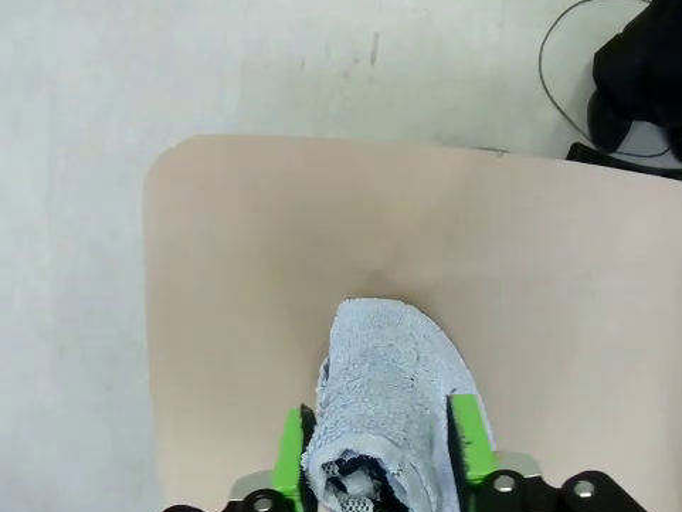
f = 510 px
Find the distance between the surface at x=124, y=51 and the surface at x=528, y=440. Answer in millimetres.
1319 mm.
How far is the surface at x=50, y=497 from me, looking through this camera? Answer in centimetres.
161.0 cm.
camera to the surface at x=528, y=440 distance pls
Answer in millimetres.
306 mm.
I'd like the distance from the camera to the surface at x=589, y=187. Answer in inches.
10.7 in.
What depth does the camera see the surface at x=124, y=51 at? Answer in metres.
1.209 m.
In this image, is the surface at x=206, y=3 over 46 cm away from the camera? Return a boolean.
True
